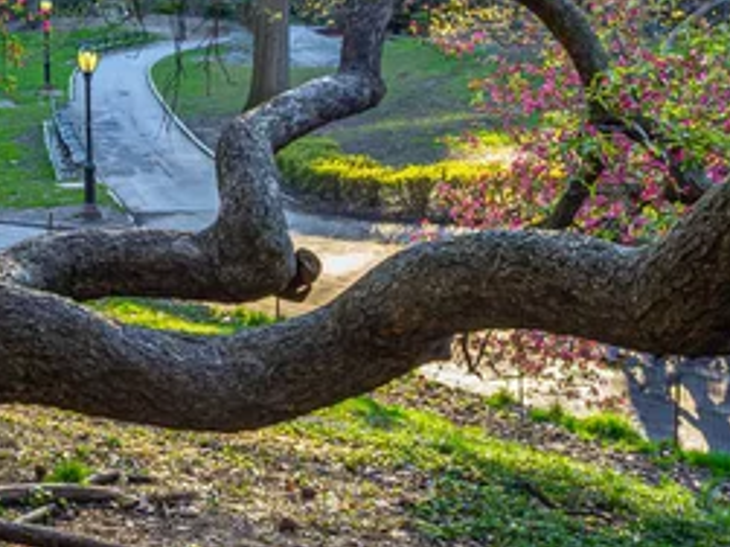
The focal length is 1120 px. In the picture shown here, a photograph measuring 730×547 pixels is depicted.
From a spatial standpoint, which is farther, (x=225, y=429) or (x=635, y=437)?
(x=635, y=437)

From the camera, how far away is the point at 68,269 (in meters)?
4.11

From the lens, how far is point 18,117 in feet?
118

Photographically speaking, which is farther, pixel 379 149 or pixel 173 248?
pixel 379 149

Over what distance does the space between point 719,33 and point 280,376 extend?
18.2ft

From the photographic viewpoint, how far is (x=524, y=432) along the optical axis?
35.7ft

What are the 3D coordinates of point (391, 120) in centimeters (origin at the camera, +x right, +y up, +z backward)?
(72, 436, -3173)

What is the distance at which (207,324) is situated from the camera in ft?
47.3

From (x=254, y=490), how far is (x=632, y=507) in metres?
2.55

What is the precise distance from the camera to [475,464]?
24.9 feet

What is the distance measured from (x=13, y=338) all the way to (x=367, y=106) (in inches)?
87.9

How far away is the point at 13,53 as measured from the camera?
6.81 m

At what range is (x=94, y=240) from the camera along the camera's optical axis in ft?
13.8

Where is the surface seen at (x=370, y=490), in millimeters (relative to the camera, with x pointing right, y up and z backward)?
(26, -1228, -6445)

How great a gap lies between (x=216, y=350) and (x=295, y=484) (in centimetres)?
290

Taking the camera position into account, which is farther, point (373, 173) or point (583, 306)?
point (373, 173)

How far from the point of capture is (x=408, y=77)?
3642cm

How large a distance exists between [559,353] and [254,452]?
154 inches

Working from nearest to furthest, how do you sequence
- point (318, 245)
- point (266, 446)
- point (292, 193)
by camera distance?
point (266, 446)
point (318, 245)
point (292, 193)

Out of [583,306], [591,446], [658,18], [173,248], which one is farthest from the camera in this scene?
[658,18]

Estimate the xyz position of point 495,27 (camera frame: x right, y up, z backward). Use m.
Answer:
(1.74, 3.30, -14.97)

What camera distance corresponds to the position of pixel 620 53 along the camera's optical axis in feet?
28.2

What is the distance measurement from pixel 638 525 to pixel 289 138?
3424mm
